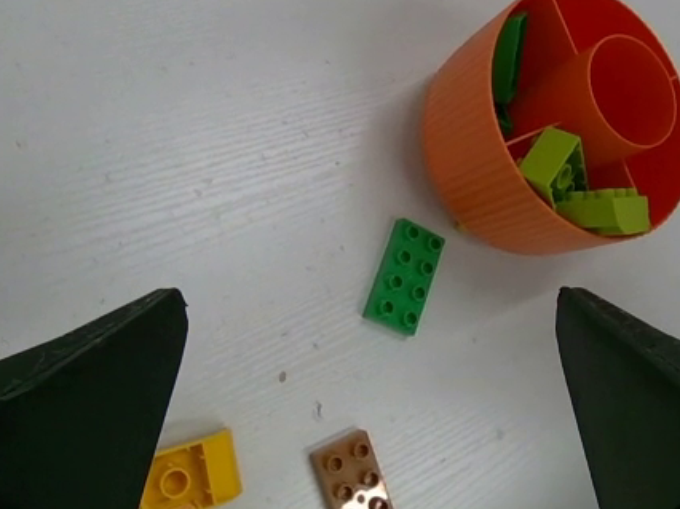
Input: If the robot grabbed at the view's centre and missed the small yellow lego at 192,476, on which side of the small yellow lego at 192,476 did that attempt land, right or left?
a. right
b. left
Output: a
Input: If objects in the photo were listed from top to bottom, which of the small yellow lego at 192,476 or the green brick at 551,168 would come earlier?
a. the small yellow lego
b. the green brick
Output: b
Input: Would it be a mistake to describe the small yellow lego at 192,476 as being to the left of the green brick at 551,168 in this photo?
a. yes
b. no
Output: b
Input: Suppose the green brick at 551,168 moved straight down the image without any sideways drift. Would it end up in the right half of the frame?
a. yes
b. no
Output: a
